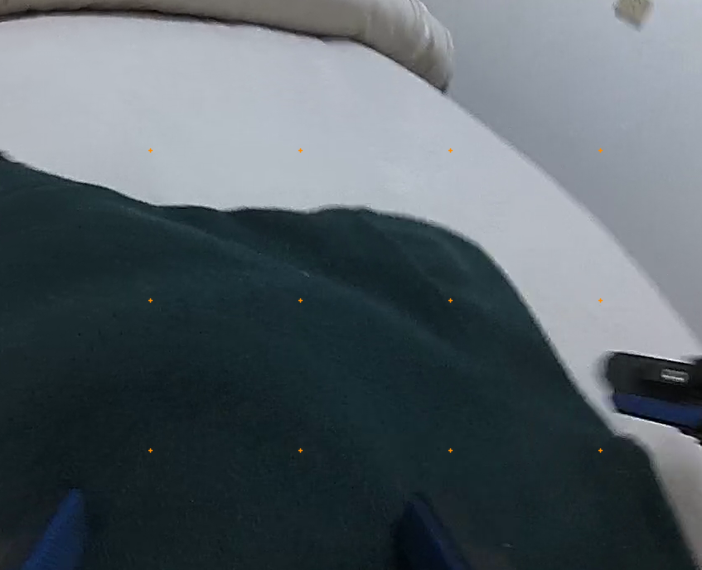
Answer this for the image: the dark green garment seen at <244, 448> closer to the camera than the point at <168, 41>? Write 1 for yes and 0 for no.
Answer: 1
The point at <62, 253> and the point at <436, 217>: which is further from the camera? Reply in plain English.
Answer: Looks like the point at <436, 217>.
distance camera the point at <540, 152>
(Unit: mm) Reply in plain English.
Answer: 1338 mm or so.
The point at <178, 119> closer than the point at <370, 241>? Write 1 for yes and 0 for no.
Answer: 0
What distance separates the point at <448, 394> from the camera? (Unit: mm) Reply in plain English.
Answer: 176 mm.
